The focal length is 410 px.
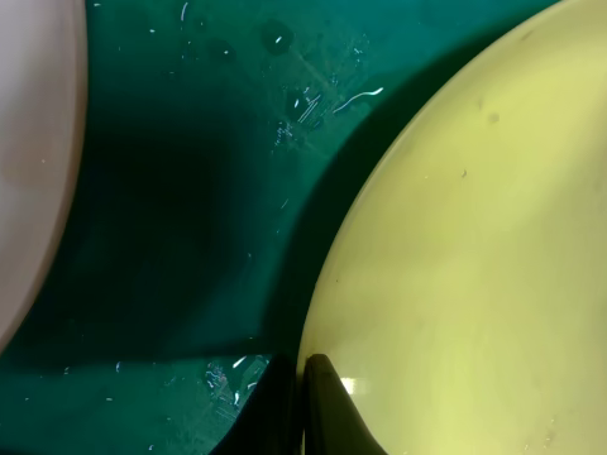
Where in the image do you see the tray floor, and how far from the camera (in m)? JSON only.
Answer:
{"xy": [210, 152], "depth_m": 0.092}

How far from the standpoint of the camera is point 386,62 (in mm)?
95

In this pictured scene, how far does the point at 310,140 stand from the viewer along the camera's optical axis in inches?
3.74

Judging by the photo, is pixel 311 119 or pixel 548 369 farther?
pixel 548 369

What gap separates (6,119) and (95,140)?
0.02 meters

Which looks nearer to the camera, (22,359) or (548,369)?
(22,359)

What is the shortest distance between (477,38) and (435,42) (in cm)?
1.1

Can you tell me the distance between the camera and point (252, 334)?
0.10 m

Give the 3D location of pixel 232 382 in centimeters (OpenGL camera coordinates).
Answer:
(-1.8, -4.0, -10.4)

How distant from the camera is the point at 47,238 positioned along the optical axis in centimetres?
8.7

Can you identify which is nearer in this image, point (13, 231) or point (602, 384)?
point (13, 231)

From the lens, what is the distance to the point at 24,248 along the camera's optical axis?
85mm

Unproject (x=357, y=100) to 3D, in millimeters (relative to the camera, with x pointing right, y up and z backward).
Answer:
(12, 29, -95)

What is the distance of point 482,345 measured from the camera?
0.11m

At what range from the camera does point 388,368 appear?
106 millimetres

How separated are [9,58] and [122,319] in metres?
0.06

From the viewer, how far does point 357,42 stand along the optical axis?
0.09 meters

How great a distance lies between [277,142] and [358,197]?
0.90 inches
